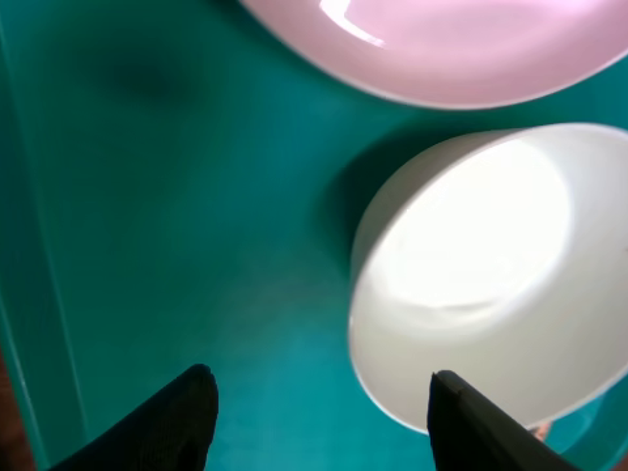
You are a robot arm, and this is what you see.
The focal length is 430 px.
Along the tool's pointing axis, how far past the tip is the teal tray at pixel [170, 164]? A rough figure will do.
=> 7 centimeters
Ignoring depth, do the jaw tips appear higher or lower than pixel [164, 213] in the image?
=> lower
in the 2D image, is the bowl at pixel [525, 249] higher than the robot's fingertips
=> yes
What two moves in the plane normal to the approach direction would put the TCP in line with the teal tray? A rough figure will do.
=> left: 5 centimeters; up: 3 centimeters
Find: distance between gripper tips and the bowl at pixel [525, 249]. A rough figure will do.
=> 13 centimeters
